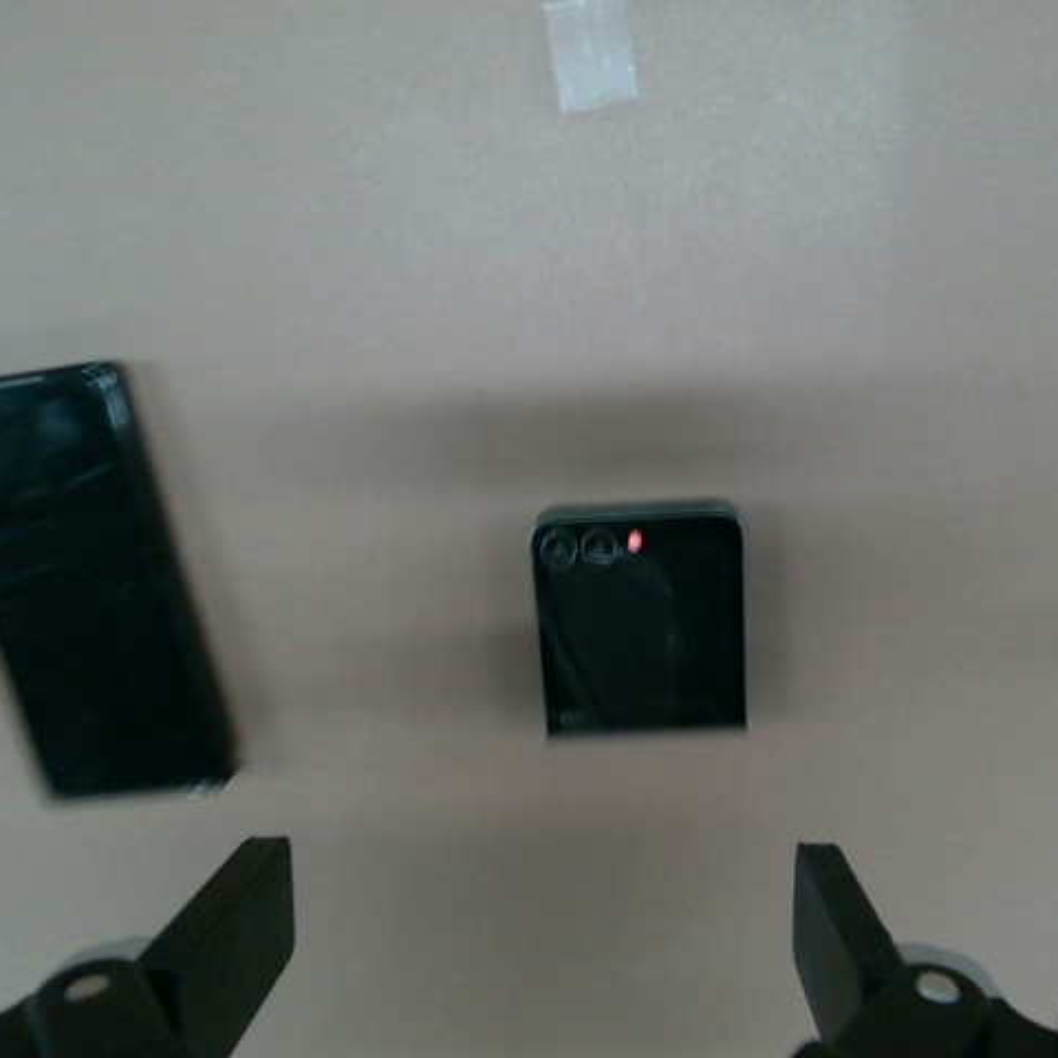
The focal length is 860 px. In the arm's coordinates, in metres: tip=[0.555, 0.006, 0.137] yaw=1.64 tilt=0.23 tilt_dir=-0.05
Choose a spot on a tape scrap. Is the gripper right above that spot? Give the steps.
Tape scrap: pixel (594, 51)
Going straight down, the gripper lands at: (579, 603)
Offset right in the image ~ 0.008 m
Offset up in the image ~ 0.169 m
Image right, in the arm's axes = (cos(yaw), sin(yaw)) = (cos(1.64), sin(1.64)) = (-0.069, 0.998)
Image up, in the arm's axes = (-sin(yaw), cos(yaw)) = (-0.998, -0.069)
Move = offset right * image right + offset up * image up = 0.008 * (-0.069, 0.998) + 0.169 * (-0.998, -0.069) = (-0.169, -0.004) m
New position = tip + move = (0.555, 0.006) + (-0.169, -0.004) = (0.386, 0.002) m
Distance to move = sqrt((-0.169)**2 + (-0.004)**2) = 0.169 m
Lined up (within 0.02 m)? 0.169 >= 0.02, so no
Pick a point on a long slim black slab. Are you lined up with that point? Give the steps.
Long slim black slab: pixel (69, 583)
Going straight down, the gripper lands at: (579, 603)
Offset right in the image ~ -0.180 m
Offset up in the image ~ 0.005 m
Image right, in the arm's axes = (cos(yaw), sin(yaw)) = (cos(1.64), sin(1.64)) = (-0.069, 0.998)
Image up, in the arm's axes = (-sin(yaw), cos(yaw)) = (-0.998, -0.069)
Move = offset right * image right + offset up * image up = -0.180 * (-0.069, 0.998) + 0.005 * (-0.998, -0.069) = (0.007, -0.180) m
New position = tip + move = (0.555, 0.006) + (0.007, -0.180) = (0.562, -0.174) m
Distance to move = sqrt(0.007**2 + (-0.180)**2) = 0.180 m
Lined up (within 0.02 m)? 0.180 >= 0.02, so no
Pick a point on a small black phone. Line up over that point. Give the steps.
Small black phone: pixel (644, 631)
Going straight down, the gripper lands at: (579, 603)
Offset right in the image ~ 0.021 m
Offset up in the image ~ -0.010 m
Image right, in the arm's axes = (cos(yaw), sin(yaw)) = (cos(1.64), sin(1.64)) = (-0.069, 0.998)
Image up, in the arm's axes = (-sin(yaw), cos(yaw)) = (-0.998, -0.069)
Move = offset right * image right + offset up * image up = 0.021 * (-0.069, 0.998) + (-0.010) * (-0.998, -0.069) = (0.009, 0.022) m
New position = tip + move = (0.555, 0.006) + (0.009, 0.022) = (0.564, 0.028) m
Distance to move = sqrt(0.009**2 + 0.022**2) = 0.024 m
Lined up to begin with (within 0.02 m)? 0.024 >= 0.02, so no
